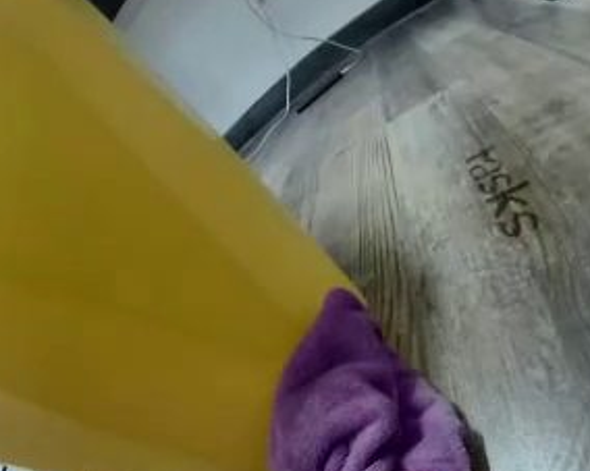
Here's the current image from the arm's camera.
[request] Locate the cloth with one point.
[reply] (362, 451)
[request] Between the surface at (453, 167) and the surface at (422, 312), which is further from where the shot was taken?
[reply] the surface at (453, 167)
